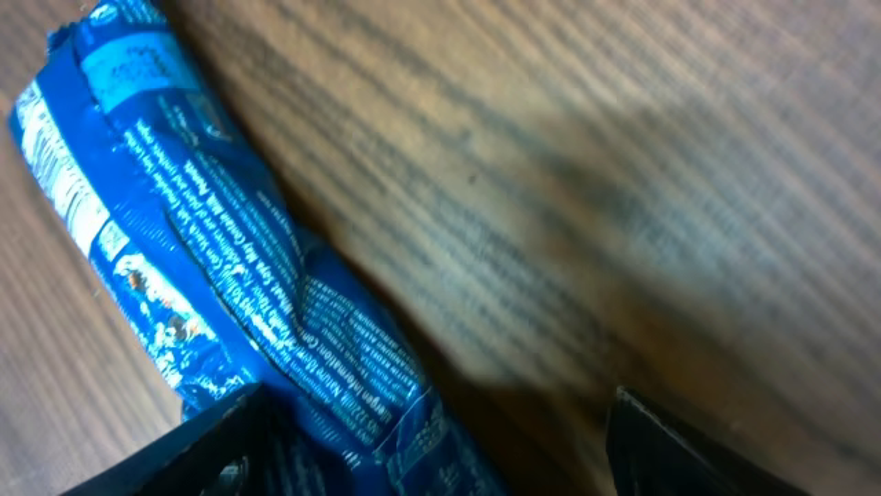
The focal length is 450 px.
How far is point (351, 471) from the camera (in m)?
0.087
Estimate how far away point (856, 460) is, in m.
0.089
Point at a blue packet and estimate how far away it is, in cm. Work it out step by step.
Position in the image: (249, 309)
Endpoints: (152, 358), (313, 236)
Size in the image = √((313 − 152)² + (358 − 236)²) = 202 px
Real size ≈ 4.4 cm
Distance from the camera = focal length × real size / size in the image = 450 × 4.4 / 202 = 9.8 cm
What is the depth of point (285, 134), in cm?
12.1
